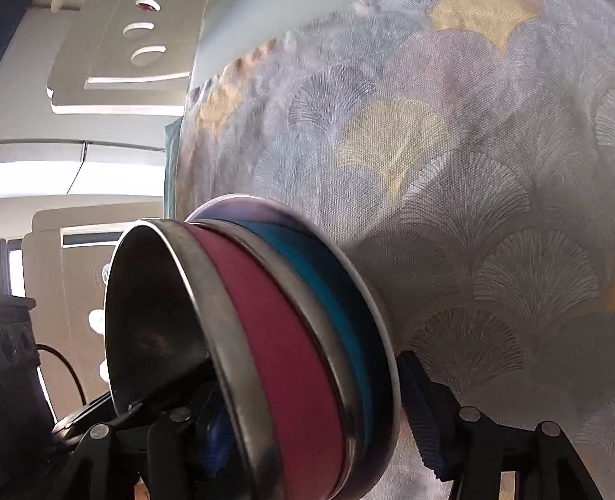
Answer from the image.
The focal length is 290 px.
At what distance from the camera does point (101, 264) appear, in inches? 11.3 in
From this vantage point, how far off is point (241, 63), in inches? 7.0 in
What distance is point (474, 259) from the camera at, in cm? 9.8 cm
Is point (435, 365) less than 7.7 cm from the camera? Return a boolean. false
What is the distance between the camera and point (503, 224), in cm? 9.0 cm
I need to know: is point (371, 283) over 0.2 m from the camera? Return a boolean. false
